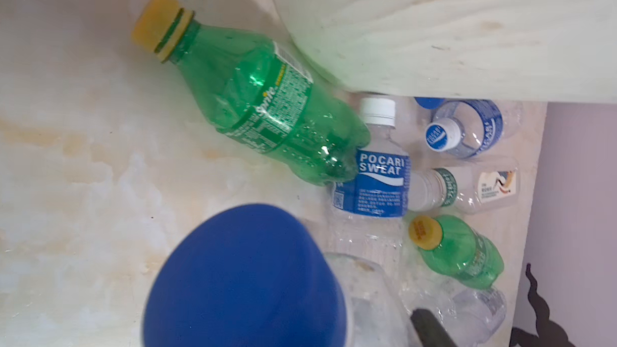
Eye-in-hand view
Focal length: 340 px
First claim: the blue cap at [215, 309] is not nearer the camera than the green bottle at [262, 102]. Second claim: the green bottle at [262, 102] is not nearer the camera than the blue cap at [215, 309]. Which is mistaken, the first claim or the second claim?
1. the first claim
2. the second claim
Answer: 1.
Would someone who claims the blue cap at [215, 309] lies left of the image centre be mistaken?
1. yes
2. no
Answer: 2.
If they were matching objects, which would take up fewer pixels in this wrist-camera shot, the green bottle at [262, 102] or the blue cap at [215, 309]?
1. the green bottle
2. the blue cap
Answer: 1.
